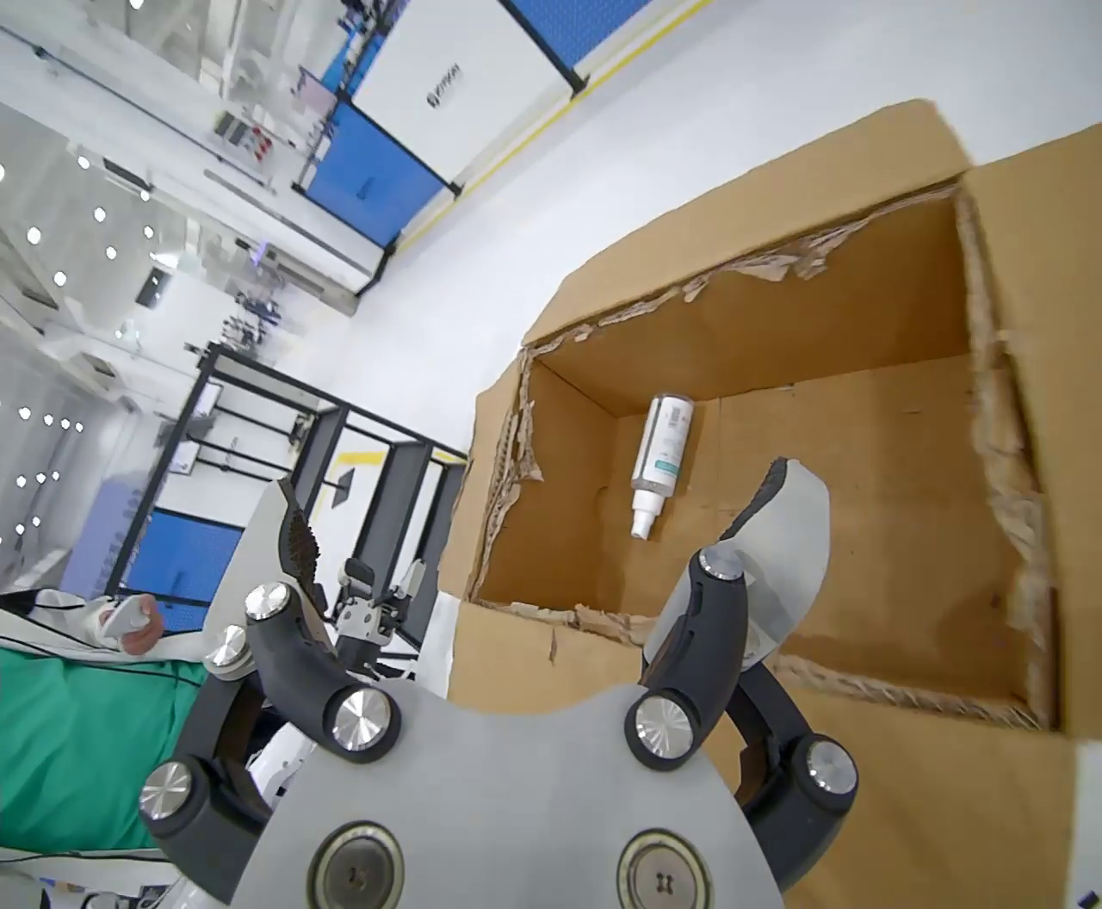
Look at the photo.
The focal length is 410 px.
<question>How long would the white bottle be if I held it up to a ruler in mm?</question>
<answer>Roughly 140 millimetres at its longest.</answer>
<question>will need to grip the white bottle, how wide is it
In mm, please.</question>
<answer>Approximately 40 millimetres.</answer>
